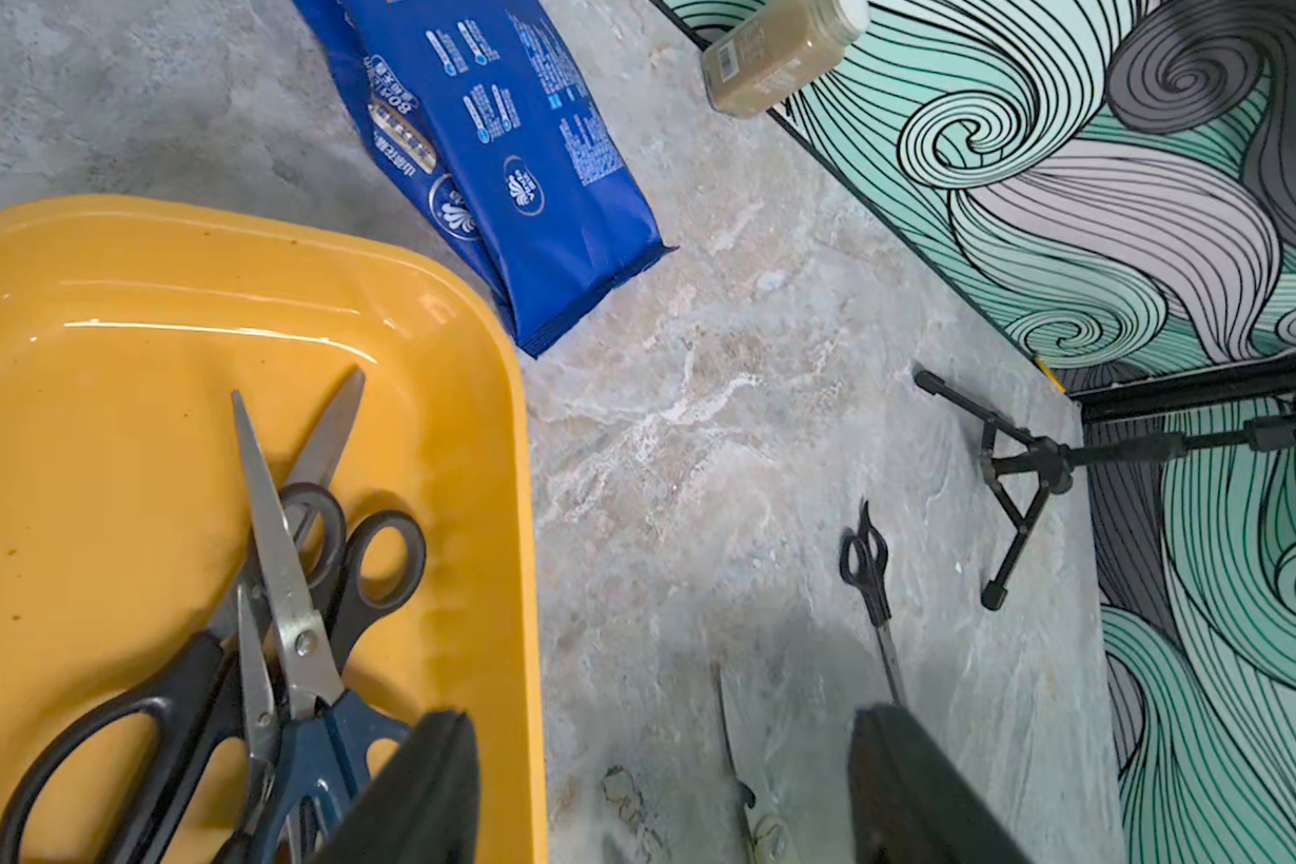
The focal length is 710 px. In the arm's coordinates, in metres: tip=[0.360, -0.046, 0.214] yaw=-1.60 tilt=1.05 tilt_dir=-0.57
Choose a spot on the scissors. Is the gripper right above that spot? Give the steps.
Scissors: pixel (864, 550)
Going straight down, the gripper lands at: (277, 682)
Gap right in the image ≈ 0.368 m
Gap up in the image ≈ 0.065 m
Image right, in the arm's axes = (cos(yaw), sin(yaw)) = (cos(-1.60), sin(-1.60)) = (-0.029, -1.000)
Image up, in the arm's axes = (-sin(yaw), cos(yaw)) = (1.000, -0.029)
Move = gap right × image right + gap up × image up = 0.368 × (-0.029, -1.000) + 0.065 × (1.000, -0.029) = (0.054, -0.370) m
Goal = tip + move = (0.360, -0.046) + (0.054, -0.370) = (0.414, -0.416) m
Distance to move = √(0.054² + (-0.370)²) = 0.374 m
Lined up (within 0.02 m)? 0.374 ≥ 0.02, so no
